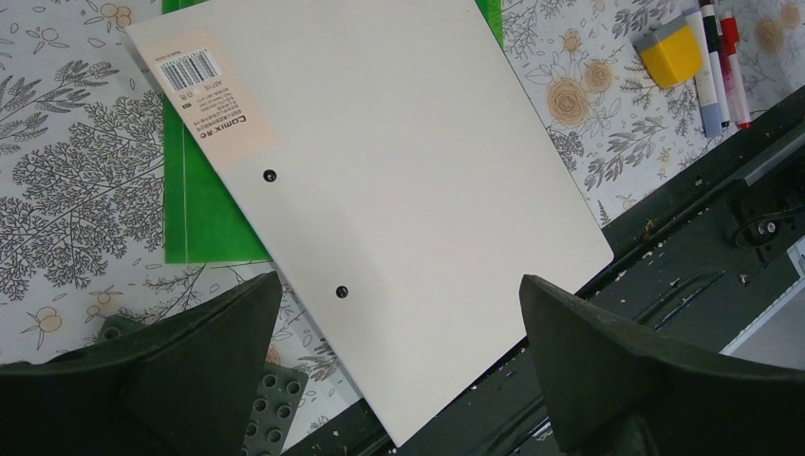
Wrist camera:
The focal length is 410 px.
Which side of the image centre has room free of the dark grey studded baseplate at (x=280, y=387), left or right?
=> Right
Seen from the camera, to align the gripper with the dark grey studded baseplate, should I move the gripper right or left?
=> Left
